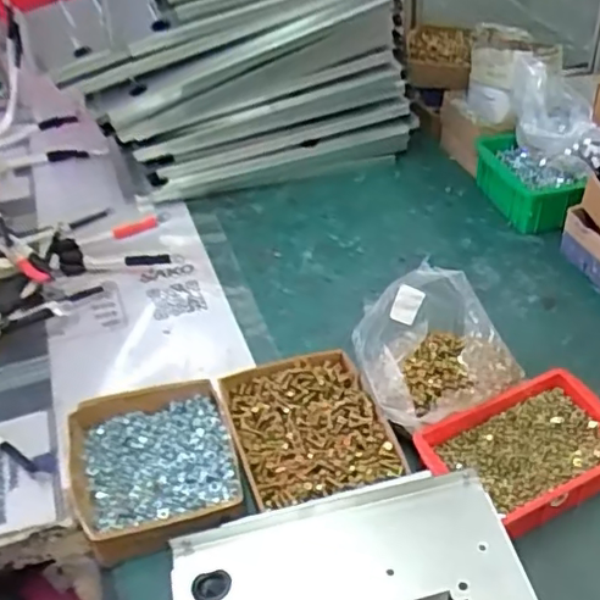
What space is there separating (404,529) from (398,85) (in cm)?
84.1

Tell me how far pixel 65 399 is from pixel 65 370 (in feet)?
0.19

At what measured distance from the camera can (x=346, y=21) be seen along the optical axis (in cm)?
107.7

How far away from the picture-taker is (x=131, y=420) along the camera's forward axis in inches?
29.95

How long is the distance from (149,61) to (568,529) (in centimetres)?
81.3

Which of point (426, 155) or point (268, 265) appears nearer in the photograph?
point (268, 265)

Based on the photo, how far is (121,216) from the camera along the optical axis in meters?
1.11

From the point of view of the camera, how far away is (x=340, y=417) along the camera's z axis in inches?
28.31

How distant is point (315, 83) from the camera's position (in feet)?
3.74

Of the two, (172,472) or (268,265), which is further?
(268,265)

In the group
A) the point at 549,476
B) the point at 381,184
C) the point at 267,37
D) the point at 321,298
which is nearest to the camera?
the point at 549,476

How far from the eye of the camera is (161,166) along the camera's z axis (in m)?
1.12

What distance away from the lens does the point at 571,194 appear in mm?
961

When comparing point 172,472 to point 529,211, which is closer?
point 172,472

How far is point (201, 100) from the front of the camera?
1078mm

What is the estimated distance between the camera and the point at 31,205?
1.16 m

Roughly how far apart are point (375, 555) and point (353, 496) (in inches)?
1.96

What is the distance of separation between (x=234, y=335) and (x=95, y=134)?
0.49m

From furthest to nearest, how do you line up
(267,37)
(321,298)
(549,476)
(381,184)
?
(381,184)
(267,37)
(321,298)
(549,476)

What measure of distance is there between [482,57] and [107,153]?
0.60 m

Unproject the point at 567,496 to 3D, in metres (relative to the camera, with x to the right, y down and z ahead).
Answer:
(0.253, 0.186, 0.604)

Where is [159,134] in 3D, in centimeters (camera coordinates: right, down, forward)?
(-18.7, -22.5, 109.9)

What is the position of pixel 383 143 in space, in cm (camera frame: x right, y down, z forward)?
(14.5, -24.8, 117.6)
